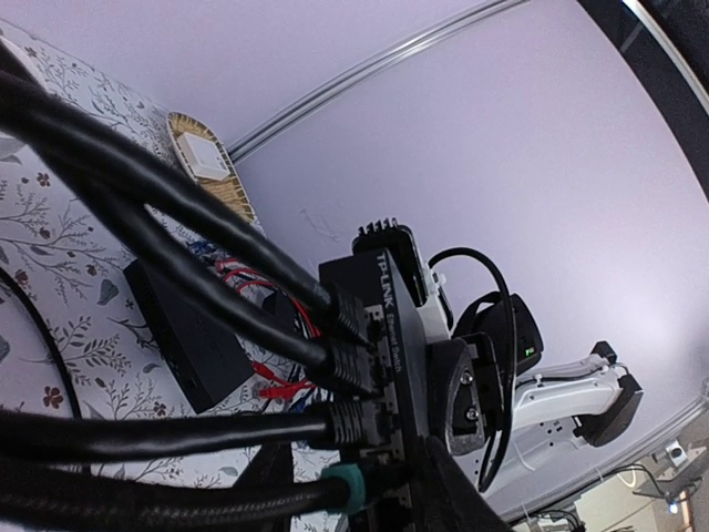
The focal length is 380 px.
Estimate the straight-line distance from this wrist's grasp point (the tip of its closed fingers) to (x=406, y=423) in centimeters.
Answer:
1.8

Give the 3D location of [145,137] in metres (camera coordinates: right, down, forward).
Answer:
(-0.302, -0.180, 0.479)

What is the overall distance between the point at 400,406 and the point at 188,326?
300 millimetres

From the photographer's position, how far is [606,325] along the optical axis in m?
0.655

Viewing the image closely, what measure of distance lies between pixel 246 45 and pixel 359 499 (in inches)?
26.01

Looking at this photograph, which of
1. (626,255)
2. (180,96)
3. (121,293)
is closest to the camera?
(121,293)

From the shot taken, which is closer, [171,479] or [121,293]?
[171,479]

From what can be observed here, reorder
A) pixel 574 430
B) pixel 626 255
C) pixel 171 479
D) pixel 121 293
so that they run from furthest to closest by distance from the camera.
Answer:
1. pixel 626 255
2. pixel 574 430
3. pixel 121 293
4. pixel 171 479

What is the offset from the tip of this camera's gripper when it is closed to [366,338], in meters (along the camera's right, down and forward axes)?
(0.004, -0.030, 0.010)

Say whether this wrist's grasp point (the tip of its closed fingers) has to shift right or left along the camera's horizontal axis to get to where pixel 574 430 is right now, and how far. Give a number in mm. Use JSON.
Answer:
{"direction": "right", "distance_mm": 291}

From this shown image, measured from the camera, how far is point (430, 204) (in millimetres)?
748

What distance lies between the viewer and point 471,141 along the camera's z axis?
0.734 metres

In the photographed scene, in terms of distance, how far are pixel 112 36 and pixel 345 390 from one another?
0.557 m

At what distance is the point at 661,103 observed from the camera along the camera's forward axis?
1654mm

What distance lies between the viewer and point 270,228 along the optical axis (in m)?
0.821

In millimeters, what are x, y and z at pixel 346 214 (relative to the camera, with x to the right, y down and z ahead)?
(-10, -97, 785)

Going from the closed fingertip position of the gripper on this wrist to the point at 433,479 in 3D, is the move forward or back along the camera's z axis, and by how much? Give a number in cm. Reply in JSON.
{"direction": "back", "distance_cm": 2.0}

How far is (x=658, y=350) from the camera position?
619 millimetres

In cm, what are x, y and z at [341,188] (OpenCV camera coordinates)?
(-2.0, -15.2, 78.8)

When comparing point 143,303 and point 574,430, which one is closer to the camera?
point 143,303

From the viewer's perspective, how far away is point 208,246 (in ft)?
1.621

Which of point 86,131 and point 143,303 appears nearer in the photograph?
point 86,131

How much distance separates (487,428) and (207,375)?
25.7 centimetres

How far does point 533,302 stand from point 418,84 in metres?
0.522

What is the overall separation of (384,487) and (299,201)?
0.758 m

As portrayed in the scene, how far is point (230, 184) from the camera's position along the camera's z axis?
623 mm

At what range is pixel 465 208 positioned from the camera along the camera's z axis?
2.402 ft
